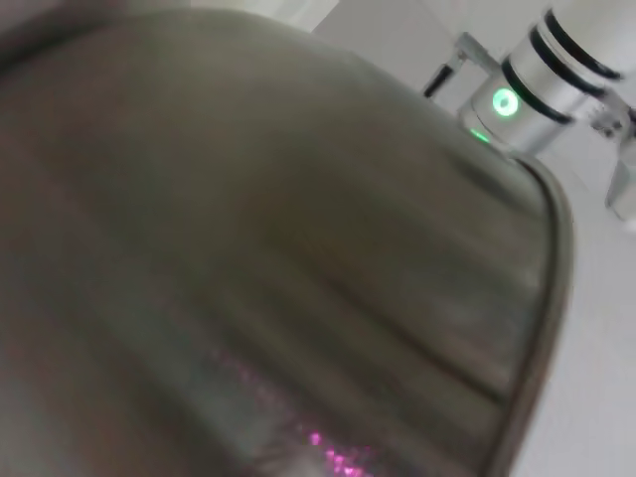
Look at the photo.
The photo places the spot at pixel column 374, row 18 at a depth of 64.8 cm.
